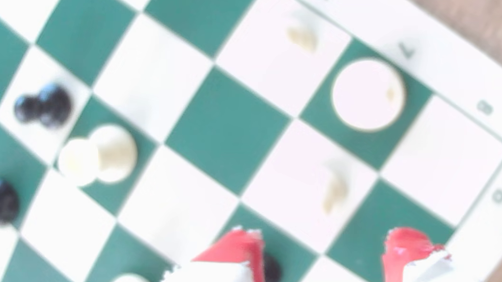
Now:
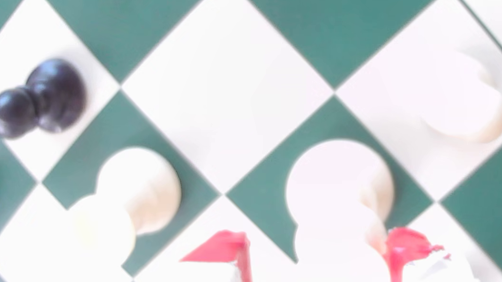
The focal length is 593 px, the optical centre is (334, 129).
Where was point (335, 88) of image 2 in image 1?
[213, 60]
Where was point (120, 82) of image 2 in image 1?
[91, 88]
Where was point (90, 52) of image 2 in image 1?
[71, 74]
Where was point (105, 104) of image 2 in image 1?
[84, 105]
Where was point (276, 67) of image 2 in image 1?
[178, 56]
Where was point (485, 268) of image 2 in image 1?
[346, 160]
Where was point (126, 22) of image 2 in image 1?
[90, 52]
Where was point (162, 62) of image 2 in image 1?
[114, 70]
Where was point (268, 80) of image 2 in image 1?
[175, 65]
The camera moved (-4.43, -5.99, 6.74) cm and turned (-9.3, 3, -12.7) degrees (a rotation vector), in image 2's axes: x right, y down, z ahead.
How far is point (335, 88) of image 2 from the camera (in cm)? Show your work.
Same point in image 1: (213, 60)
Lens distortion: small
With the camera's turn undone = (213, 60) rotated by (9.3, -3, 12.7) degrees = (205, -71)
Parallax in y = -71 − 88 = -159 px
Pixels from centre = -71 − 129 = -200 px
Depth = (focal length × move down − pixels from centre × move ahead) / parallax = (593 × (-5.99) − (-200) × 6.74) / (-159) = (-3552.07 − (-1348)) / (-159) = -2204.07 / (-159) = 13.9 cm
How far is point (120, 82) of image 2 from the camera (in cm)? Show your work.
Same point in image 1: (91, 88)
Lens distortion: too large to triangulate
Estimated depth ≈ 13.4 cm
